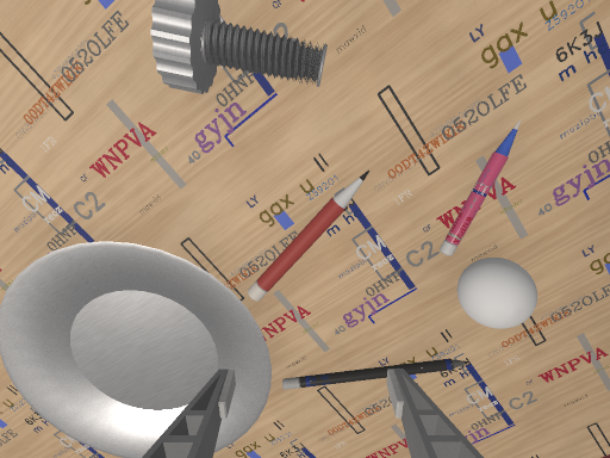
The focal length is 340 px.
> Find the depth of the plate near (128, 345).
25.3 cm
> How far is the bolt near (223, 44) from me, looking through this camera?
15.6 cm
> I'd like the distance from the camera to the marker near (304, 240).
21.1 cm
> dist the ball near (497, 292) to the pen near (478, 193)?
5.8 cm
